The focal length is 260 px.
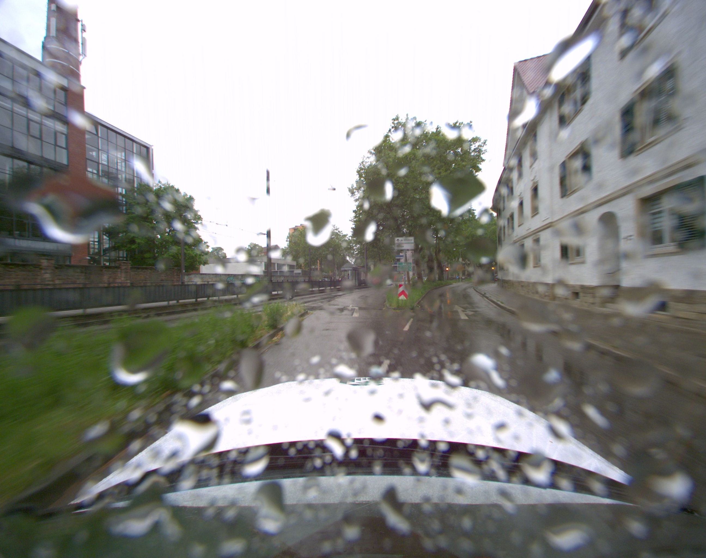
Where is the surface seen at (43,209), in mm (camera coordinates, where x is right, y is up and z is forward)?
(-23689, 5083, 19927)

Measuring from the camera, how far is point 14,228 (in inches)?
895

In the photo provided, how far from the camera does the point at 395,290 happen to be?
13625mm

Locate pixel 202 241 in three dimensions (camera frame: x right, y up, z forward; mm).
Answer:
(-20078, 4617, 34195)

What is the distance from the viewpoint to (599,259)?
31.3ft

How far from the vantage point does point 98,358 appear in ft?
12.5

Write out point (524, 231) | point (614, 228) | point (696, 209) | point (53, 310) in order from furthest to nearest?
point (524, 231)
point (614, 228)
point (53, 310)
point (696, 209)

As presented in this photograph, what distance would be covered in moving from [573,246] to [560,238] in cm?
118

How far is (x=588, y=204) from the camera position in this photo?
9.89 metres

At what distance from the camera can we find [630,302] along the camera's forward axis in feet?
26.0

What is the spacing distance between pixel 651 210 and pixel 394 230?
1626 cm

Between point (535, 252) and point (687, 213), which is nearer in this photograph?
point (687, 213)

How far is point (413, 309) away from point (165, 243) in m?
27.0

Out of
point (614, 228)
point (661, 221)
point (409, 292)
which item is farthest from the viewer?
point (409, 292)

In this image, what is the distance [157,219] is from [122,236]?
11.4ft

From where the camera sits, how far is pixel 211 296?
1380 cm

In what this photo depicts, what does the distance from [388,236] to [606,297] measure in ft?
40.0

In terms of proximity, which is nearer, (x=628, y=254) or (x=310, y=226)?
(x=628, y=254)

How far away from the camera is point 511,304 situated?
499 inches

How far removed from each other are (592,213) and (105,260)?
42199 millimetres

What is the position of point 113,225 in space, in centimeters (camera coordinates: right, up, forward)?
(-2427, 506, 2620)

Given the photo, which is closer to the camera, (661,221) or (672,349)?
(672,349)

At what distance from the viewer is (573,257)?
11513 mm
